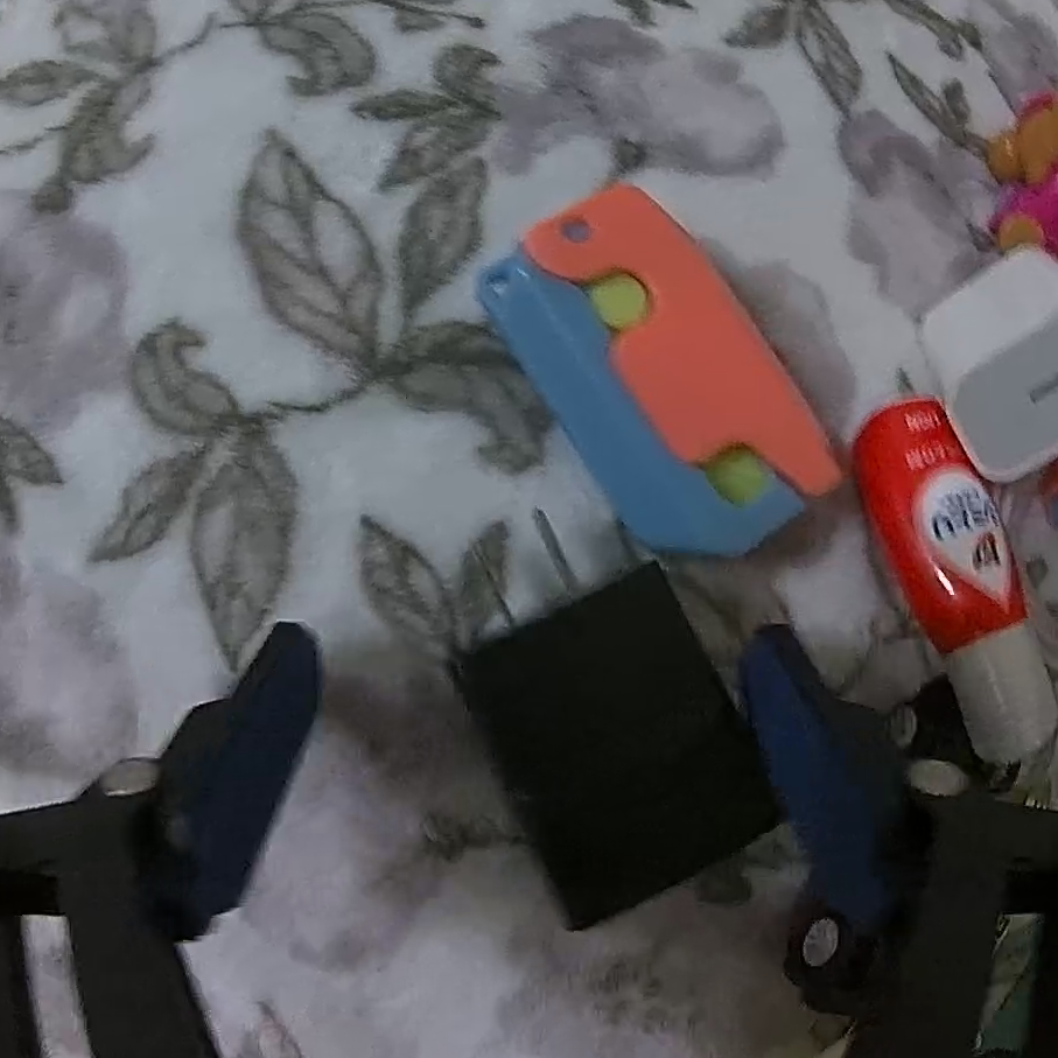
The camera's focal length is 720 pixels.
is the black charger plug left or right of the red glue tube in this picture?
Left.
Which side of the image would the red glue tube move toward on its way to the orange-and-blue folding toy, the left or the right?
Left.
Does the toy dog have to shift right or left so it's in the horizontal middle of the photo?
Left.
